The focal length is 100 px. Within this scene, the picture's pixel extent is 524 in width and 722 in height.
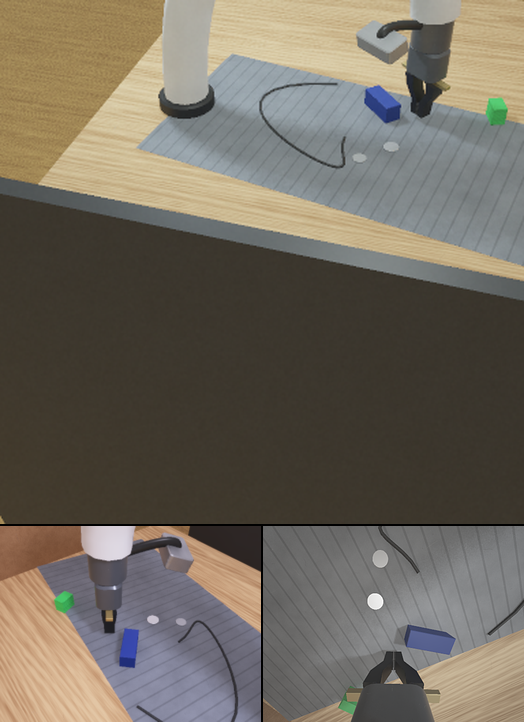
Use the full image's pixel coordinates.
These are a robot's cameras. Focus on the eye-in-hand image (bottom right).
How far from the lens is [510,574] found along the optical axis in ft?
0.46

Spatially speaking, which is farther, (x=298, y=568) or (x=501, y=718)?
(x=501, y=718)

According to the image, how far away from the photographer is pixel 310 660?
17.6 centimetres

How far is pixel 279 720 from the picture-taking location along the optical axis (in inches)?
13.01

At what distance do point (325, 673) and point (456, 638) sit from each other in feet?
0.79

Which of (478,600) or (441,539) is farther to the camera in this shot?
(478,600)

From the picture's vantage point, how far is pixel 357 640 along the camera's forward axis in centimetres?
16.6

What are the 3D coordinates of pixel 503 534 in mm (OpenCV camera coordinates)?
(140, -113, 126)

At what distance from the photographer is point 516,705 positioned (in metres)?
0.21

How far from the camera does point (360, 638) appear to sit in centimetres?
16.5

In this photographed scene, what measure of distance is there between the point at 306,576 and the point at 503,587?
0.918ft

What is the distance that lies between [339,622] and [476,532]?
0.22 metres

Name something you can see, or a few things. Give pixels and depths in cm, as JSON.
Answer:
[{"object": "box", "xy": [428, 640], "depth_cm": 13.5}, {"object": "coin", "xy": [375, 601], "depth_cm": 14.7}]

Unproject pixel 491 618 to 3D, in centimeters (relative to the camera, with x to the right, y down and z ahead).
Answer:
(15.3, -0.9, 15.6)

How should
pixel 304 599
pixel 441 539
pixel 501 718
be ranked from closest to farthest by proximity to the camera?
pixel 441 539 → pixel 304 599 → pixel 501 718

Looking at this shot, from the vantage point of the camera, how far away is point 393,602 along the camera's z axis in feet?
0.49

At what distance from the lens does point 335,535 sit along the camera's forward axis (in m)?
0.13

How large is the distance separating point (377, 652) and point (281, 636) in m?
0.16
